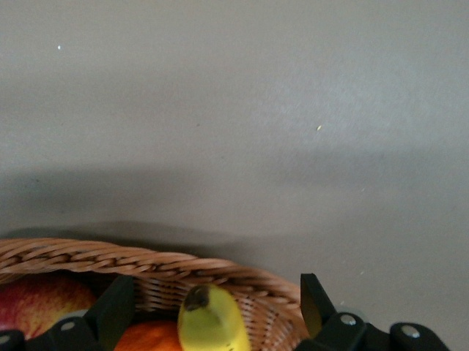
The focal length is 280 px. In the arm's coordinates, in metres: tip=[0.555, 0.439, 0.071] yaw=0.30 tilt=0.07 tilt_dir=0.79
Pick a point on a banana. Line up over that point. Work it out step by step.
Banana: pixel (213, 322)
Going straight down, the gripper lands at: (217, 279)
Offset right in the image ≈ -0.003 m
Offset up in the image ≈ -0.012 m
Image right, in the arm's axes = (cos(yaw), sin(yaw)) = (cos(0.30), sin(0.30)) = (0.955, 0.296)
Image up, in the arm's axes = (-sin(yaw), cos(yaw)) = (-0.296, 0.955)
Move = offset right * image right + offset up * image up = -0.003 * (0.955, 0.296) + (-0.012) * (-0.296, 0.955) = (0.001, -0.012) m
New position = tip + move = (0.555, 0.439) + (0.001, -0.012) = (0.556, 0.427) m
Length of the move = sqrt(0.001^2 + (-0.012)^2) = 0.012 m
Already lined up (within 0.02 m)? 0.012 < 0.02, so yes
